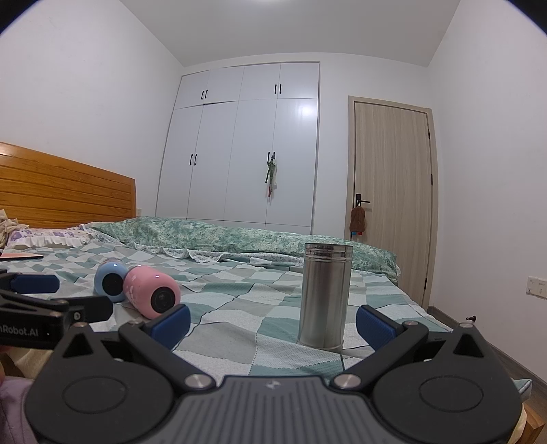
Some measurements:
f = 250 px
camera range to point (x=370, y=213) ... 215 cm
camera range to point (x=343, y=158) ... 219 cm
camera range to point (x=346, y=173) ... 219 cm
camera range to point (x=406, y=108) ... 204 cm
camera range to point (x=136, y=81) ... 185 cm
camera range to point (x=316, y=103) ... 222 cm
